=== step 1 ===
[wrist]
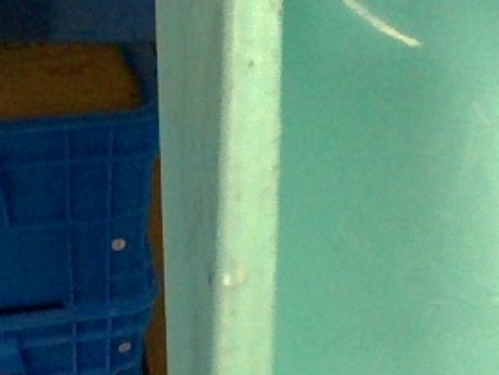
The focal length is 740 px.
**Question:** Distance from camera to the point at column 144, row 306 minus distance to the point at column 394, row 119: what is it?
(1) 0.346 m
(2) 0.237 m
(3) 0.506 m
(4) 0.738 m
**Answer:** 1

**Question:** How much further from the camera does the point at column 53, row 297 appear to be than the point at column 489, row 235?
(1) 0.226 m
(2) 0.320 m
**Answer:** 2

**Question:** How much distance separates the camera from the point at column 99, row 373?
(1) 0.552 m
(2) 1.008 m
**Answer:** 1

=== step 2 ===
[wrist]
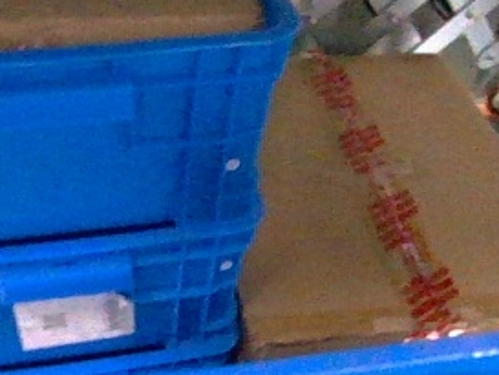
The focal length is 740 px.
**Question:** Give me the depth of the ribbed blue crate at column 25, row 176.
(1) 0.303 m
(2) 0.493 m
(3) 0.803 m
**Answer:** 2

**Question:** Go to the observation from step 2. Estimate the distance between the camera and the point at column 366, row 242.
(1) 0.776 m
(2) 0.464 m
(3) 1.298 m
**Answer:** 1

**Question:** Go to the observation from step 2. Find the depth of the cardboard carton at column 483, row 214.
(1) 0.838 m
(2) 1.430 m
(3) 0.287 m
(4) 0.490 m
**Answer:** 1

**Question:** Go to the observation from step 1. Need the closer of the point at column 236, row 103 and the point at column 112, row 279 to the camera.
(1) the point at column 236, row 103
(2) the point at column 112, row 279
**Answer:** 1

